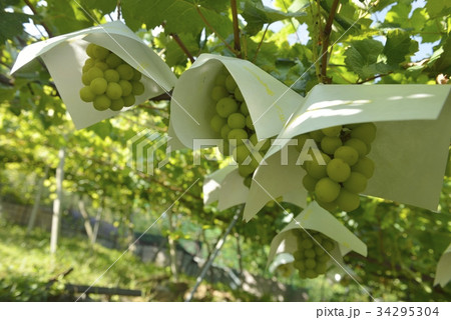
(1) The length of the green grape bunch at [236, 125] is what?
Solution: about 0.177 m
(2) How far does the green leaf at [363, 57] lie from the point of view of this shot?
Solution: about 0.862 m
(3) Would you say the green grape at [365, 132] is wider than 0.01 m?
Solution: yep
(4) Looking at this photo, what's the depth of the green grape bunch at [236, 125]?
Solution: about 0.718 m
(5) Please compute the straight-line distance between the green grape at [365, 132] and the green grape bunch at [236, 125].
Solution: about 0.185 m
